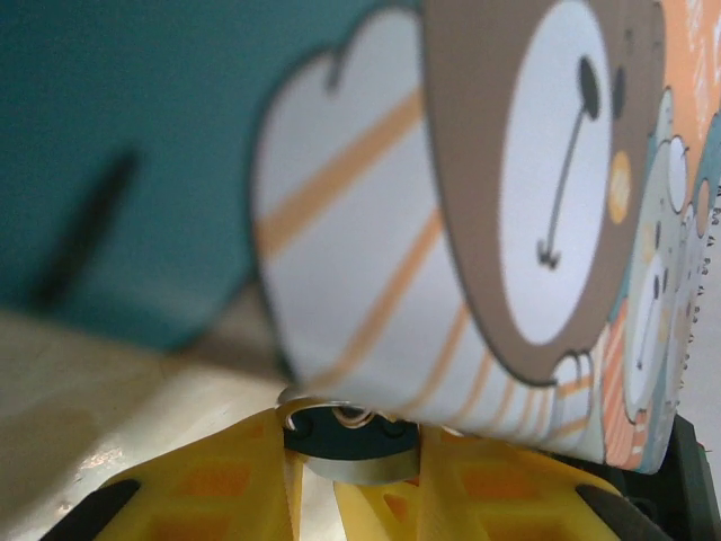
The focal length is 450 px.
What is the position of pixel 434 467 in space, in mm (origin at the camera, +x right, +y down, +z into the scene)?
(13, 31, 70)

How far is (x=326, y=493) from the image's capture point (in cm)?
15.7

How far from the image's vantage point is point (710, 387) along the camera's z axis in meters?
0.528

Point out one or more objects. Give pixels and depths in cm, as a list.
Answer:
- padlock (345, 435): 8.0 cm

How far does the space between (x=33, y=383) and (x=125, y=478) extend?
2.9cm

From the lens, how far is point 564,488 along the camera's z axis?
0.206 feet

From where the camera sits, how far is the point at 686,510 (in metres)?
0.114

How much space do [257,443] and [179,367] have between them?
0.035m

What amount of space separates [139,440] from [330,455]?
0.047m

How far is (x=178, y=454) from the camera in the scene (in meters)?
0.073

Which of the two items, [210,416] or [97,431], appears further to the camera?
[210,416]

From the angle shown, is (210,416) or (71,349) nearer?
(71,349)

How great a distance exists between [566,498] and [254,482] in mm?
44

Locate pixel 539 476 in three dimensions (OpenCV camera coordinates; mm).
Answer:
(28, 31, 67)

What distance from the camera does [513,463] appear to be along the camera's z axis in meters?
0.072

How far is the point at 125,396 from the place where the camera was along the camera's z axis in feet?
0.303

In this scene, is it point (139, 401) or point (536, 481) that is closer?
point (536, 481)

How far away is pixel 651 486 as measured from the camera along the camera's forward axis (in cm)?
12.2
